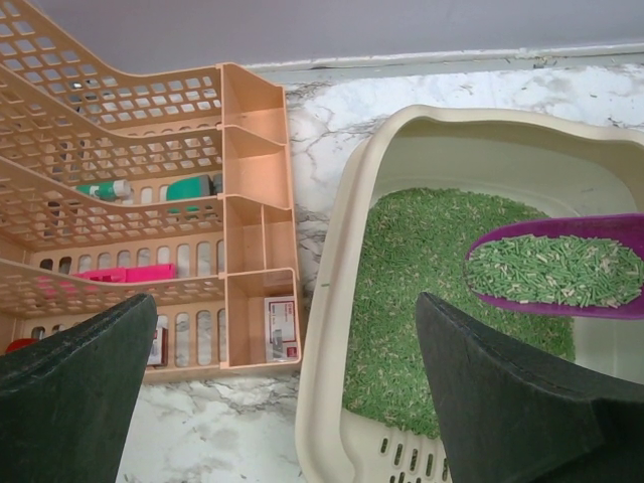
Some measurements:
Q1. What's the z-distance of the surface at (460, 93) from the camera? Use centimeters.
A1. ~55.3 centimeters

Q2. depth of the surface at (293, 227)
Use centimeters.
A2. ~47.7 centimeters

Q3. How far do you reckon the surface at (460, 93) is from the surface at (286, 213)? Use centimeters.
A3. ~27.6 centimeters

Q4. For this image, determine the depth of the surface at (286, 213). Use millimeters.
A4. ~469 millimeters

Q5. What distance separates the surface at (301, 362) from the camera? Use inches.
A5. ~14.5 inches

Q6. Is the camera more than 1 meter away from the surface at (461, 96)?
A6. no

